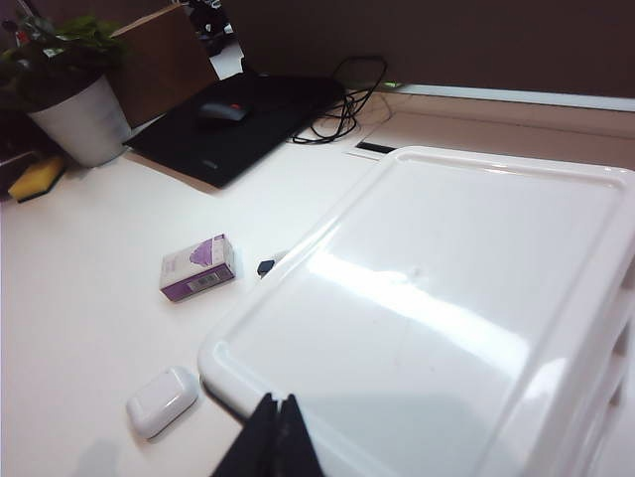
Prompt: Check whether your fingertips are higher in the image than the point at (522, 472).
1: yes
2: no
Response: 1

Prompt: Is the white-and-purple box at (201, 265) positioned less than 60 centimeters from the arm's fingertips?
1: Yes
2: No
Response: 1

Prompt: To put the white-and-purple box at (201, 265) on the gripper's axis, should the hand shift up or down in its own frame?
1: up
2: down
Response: 2

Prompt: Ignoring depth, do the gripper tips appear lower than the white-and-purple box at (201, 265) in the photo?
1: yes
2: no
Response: 1

